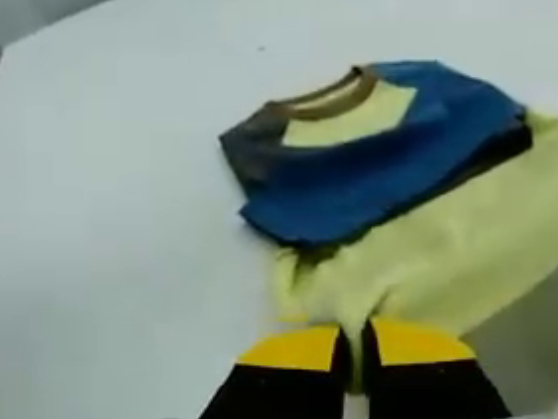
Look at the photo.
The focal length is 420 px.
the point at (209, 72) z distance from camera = 56.2 cm.
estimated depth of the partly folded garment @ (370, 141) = 36.2 cm.
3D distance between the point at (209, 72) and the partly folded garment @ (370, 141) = 29.8 cm.
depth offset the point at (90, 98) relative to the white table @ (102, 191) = 14.7 cm.
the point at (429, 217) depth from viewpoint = 30.2 cm.
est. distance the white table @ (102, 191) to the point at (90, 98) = 22.5 cm.
